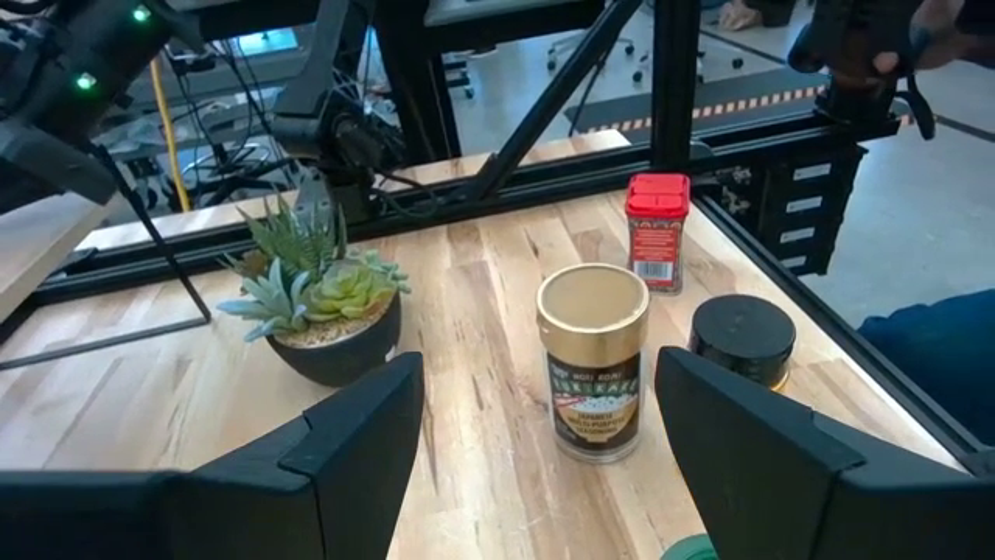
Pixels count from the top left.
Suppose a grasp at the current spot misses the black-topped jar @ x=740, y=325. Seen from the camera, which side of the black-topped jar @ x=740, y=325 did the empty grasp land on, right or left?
left
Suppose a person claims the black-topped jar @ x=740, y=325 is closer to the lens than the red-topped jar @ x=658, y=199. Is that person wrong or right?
right
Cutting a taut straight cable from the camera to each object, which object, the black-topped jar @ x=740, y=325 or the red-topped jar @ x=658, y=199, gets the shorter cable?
the black-topped jar
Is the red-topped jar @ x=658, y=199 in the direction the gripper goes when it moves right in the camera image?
yes
